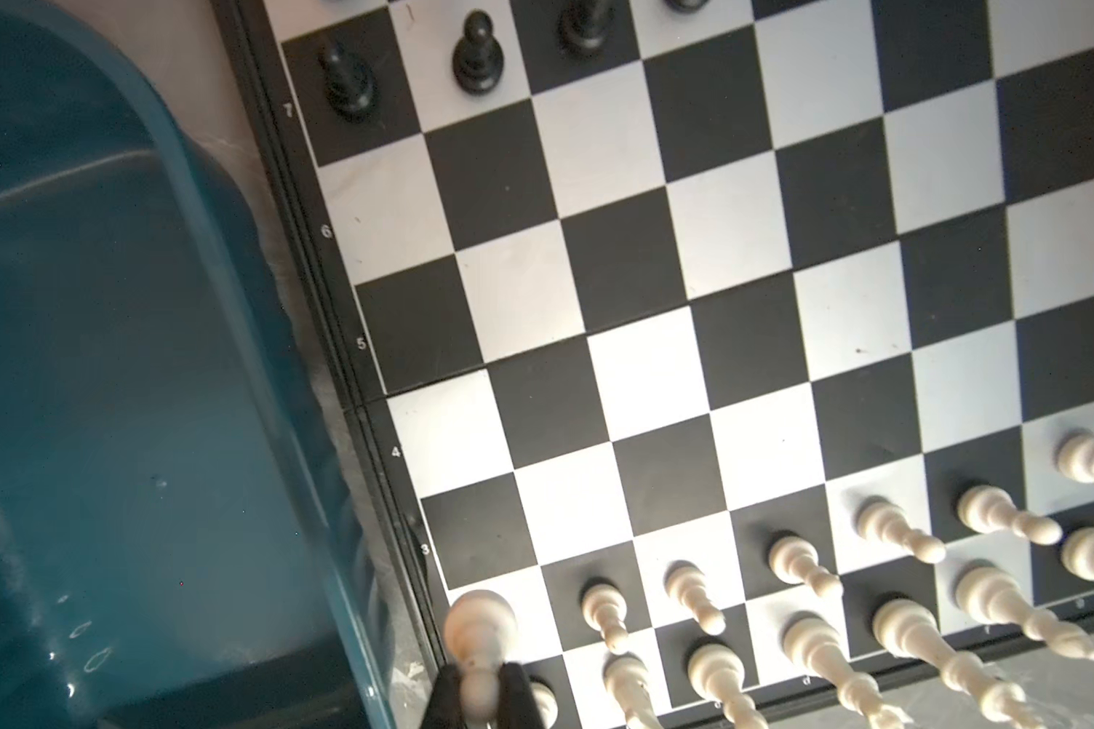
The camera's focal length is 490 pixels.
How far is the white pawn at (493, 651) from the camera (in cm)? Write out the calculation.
Real size ≈ 1.3 cm
Edges: (455, 663), (517, 645)
Size in the image = √((517 - 455)² + (663 - 645)²) = 65 px
Distance from the camera = focal length × real size / size in the image = 490 × 1.3 / 65 = 9.8 cm
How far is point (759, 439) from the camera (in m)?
0.174
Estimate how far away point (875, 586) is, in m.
0.185
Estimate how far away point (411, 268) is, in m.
0.163
